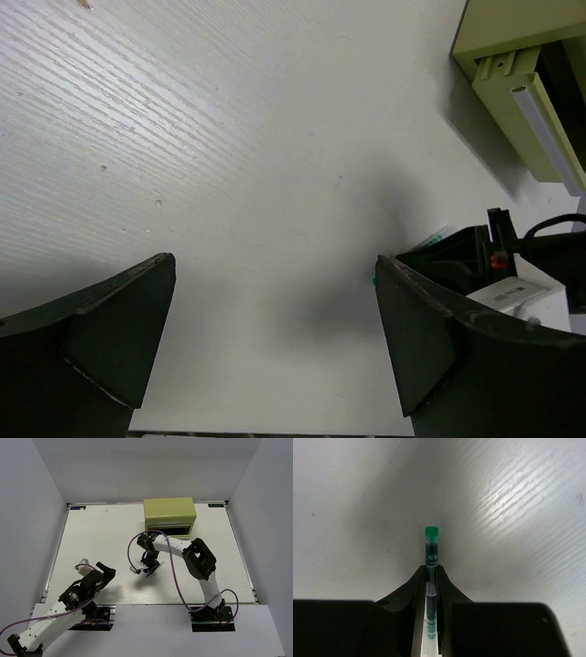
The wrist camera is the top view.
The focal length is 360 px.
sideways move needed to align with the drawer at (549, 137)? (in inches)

Something like 10.9 inches right.

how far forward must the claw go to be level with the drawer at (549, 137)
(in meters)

The drawer at (549, 137): 0.221 meters.

